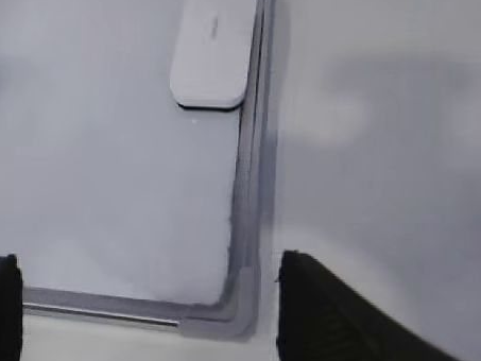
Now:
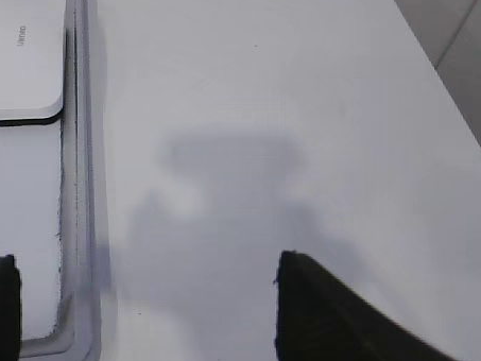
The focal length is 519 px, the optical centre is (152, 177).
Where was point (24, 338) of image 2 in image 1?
[196, 302]
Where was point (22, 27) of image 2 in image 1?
[215, 18]
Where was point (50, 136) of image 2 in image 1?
[229, 122]
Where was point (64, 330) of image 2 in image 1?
[229, 302]
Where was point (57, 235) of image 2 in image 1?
[228, 219]
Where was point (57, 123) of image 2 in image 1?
[237, 112]
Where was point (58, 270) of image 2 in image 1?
[227, 249]
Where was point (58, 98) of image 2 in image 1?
[240, 94]
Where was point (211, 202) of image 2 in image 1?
[377, 205]
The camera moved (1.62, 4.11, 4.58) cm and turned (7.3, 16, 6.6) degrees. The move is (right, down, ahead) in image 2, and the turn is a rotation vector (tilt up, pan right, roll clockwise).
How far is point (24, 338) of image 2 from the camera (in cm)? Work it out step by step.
In image 1: (196, 302)
Lens distortion: small
Corrected for the turn = (196, 302) rotated by (-7.3, -16, -6.6) degrees = (68, 379)
Shift in x = 68 - 24 = 44 px
Pixels from centre = 68 - 152 = -84 px
Depth = (focal length * move right - pixels from centre * move ahead) / shift = (519 * 1.62 - (-84) * 4.58) / 44 = (840.78 - (-384.72)) / 44 = 1225.5 / 44 = 27.9 cm
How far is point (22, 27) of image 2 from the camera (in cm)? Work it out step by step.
In image 1: (215, 18)
Lens distortion: small
Corrected for the turn = (215, 18) rotated by (-7.3, -16, -6.6) degrees = (55, 89)
Shift in y = 89 - 27 = 62 px
Pixels from centre = 89 - 177 = -88 px
Depth = (focal length * move down - pixels from centre * move ahead) / shift = (519 * 4.11 - (-88) * 4.58) / 62 = (2133.09 - (-403.04)) / 62 = 2536.13 / 62 = 40.9 cm
